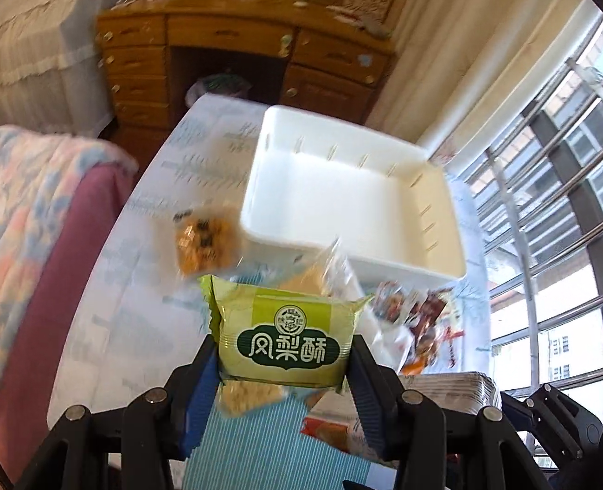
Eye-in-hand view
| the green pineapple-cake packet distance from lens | 103 mm |
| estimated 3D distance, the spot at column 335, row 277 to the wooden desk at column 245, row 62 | 1409 mm |
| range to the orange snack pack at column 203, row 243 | 338 mm |
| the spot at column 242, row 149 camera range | 479 mm |
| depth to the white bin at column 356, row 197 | 487 mm |
